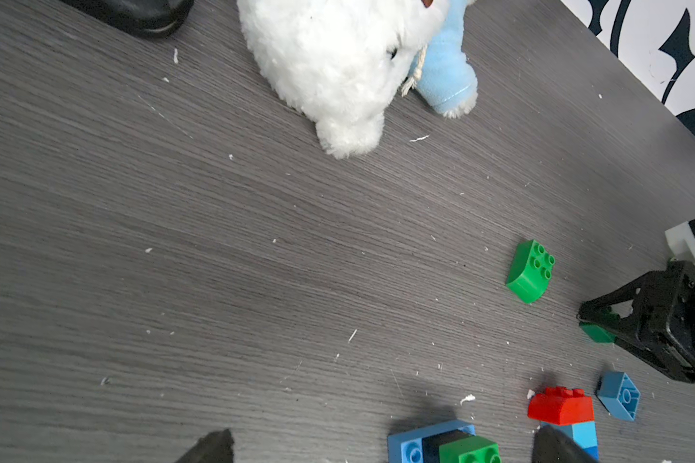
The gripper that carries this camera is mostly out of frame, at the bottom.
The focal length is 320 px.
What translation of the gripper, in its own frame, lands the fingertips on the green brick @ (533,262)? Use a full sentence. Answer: You'd move 14.3 cm to the right, 4.4 cm down and 20.8 cm forward.
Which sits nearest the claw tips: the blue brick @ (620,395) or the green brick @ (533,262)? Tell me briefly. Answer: closer: the green brick
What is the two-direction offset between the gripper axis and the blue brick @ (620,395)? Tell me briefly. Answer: Move 24.5 cm to the right and 17.0 cm down.
